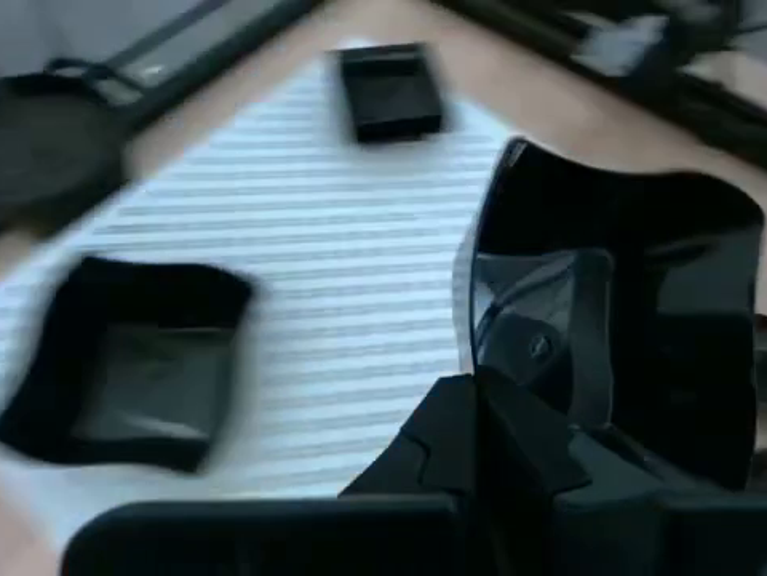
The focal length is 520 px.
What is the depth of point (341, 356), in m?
0.253
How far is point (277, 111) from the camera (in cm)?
32.3
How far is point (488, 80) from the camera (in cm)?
56.4
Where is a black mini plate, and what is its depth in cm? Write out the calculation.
Location: (390, 87)
Endpoints: (345, 98), (439, 87)
Size in the image = sqrt((439 - 345)**2 + (98 - 87)**2) = 95 px
True size ~ 5.7 cm
Distance from the camera = focal length * true size / size in the image = 520 * 5.7 / 95 = 31.2 cm
